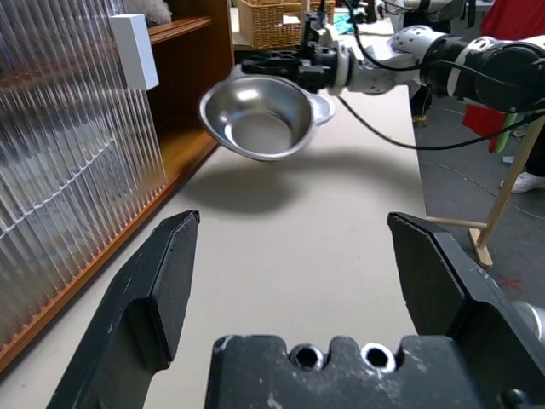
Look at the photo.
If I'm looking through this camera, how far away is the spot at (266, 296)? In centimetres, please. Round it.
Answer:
About 27 cm from the camera.
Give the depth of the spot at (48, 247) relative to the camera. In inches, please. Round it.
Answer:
The spot at (48, 247) sits about 10 in away.
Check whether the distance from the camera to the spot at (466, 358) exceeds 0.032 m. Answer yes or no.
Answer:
Yes.
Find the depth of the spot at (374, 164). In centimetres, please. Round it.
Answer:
I'd estimate 44 cm.
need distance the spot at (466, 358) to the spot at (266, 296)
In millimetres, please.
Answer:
approx 205 mm
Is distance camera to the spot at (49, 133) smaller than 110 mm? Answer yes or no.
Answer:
No.
